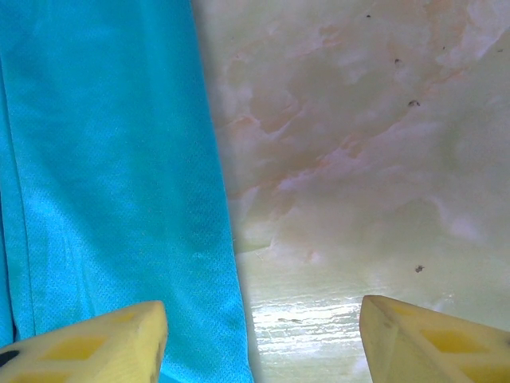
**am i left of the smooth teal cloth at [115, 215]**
No

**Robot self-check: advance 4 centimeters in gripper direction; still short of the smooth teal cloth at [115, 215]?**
Yes

